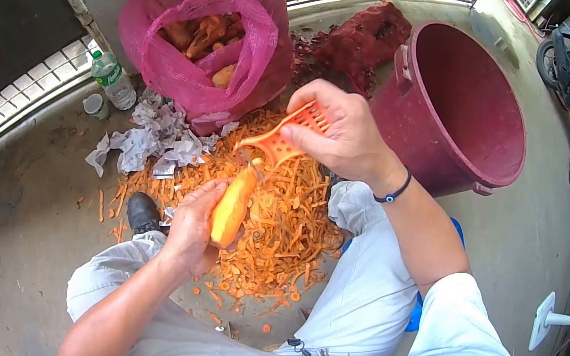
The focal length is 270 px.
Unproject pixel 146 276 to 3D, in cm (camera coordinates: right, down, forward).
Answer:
(-16.0, 12.3, 27.0)

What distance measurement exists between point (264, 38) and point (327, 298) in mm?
557

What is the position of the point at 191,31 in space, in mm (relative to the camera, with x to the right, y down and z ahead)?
(-243, -397, 601)

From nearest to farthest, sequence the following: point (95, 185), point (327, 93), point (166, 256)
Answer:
point (327, 93) < point (166, 256) < point (95, 185)

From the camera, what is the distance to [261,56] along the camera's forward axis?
1.841 feet

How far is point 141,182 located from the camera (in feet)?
2.707

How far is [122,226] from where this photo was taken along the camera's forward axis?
2.600 feet

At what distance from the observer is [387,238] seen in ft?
1.260

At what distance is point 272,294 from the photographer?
2.683 ft

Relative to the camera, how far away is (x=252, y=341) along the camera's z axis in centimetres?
77.4

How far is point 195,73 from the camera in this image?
562 mm

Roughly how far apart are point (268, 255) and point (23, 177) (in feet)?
3.767

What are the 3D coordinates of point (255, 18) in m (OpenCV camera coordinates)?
(-0.056, -0.354, 0.506)

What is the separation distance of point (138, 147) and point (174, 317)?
0.618m

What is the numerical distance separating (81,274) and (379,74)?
1.223 m

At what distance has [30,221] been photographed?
0.722 m

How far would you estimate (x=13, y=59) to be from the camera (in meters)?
0.591

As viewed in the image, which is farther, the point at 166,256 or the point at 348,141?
the point at 166,256

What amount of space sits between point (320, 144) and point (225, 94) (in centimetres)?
43.9

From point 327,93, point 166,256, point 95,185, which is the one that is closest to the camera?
point 327,93

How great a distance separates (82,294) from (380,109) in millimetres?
741

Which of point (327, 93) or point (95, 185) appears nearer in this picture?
point (327, 93)
